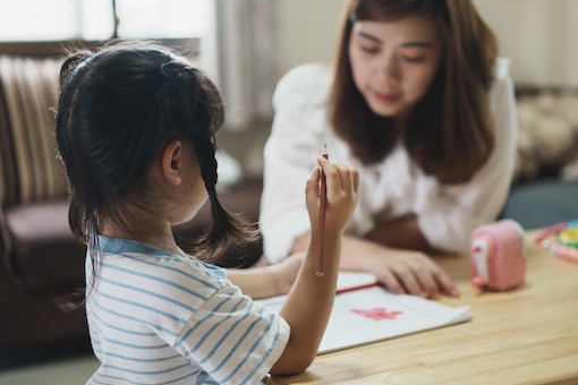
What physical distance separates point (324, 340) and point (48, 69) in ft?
7.72

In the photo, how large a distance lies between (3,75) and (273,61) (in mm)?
1155

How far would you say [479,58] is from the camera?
164cm

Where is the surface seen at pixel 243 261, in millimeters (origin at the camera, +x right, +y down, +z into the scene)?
(-122, 182, 2170)

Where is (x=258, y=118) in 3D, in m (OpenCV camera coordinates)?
(-0.14, -0.34, 3.73)

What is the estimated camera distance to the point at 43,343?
2.74m

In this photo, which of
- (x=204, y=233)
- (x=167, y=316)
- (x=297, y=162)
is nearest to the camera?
(x=167, y=316)

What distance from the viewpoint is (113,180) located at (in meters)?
0.90

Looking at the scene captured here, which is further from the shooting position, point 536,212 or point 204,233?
point 536,212

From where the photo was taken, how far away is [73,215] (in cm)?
101

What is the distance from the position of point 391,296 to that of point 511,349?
0.94 feet

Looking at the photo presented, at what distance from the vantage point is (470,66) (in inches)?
63.7

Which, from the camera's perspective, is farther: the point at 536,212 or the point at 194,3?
the point at 194,3

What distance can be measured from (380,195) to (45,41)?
7.09ft

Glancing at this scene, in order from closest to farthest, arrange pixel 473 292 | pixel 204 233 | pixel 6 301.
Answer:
1. pixel 204 233
2. pixel 473 292
3. pixel 6 301

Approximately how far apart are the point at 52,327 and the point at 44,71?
1.06 metres

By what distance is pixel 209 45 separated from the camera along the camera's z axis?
3605mm

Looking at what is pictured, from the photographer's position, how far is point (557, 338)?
107cm

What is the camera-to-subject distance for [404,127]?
170 centimetres

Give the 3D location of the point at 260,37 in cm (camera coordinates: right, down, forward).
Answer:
(-13, -67, 354)

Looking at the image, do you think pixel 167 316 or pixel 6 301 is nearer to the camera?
pixel 167 316

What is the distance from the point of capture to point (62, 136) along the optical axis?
93 centimetres

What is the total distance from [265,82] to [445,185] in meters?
2.02
